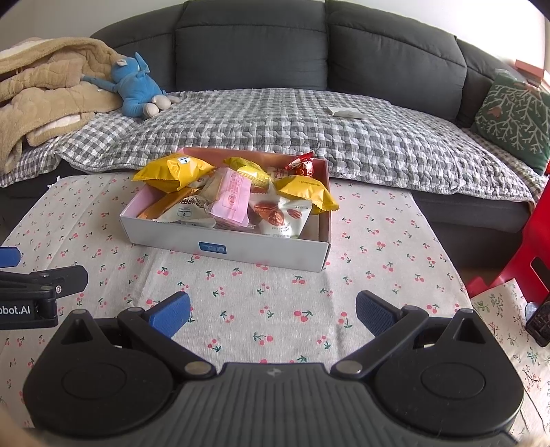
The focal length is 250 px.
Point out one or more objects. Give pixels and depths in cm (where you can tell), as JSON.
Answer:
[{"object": "pink packet", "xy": [234, 199], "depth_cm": 25.4}, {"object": "shallow white box", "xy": [241, 248], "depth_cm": 27.6}, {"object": "red stool", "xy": [529, 241]}, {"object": "nut packet", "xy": [280, 218], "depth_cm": 27.0}, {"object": "cherry-print tablecloth", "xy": [378, 254], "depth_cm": 30.6}]

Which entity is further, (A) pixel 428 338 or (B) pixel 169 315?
(B) pixel 169 315

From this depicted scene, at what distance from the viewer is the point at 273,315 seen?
0.788 feet

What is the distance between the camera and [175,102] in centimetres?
69.0

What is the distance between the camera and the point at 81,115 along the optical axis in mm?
575

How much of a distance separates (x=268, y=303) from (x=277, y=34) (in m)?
0.907

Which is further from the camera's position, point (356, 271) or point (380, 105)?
point (380, 105)

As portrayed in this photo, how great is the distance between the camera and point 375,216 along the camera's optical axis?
1.199 feet

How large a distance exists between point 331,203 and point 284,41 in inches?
30.61

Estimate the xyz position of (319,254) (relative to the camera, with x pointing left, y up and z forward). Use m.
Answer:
(-0.049, -0.022, 0.267)

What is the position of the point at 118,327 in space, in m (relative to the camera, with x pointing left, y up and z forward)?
(0.056, -0.034, 0.077)

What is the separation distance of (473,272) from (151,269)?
2.770 feet

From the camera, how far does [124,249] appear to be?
0.306 metres

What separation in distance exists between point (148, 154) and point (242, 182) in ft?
0.929

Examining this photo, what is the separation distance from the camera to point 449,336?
61mm

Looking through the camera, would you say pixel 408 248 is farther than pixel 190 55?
No

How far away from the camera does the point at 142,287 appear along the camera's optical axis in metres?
0.254

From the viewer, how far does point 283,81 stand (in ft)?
2.542
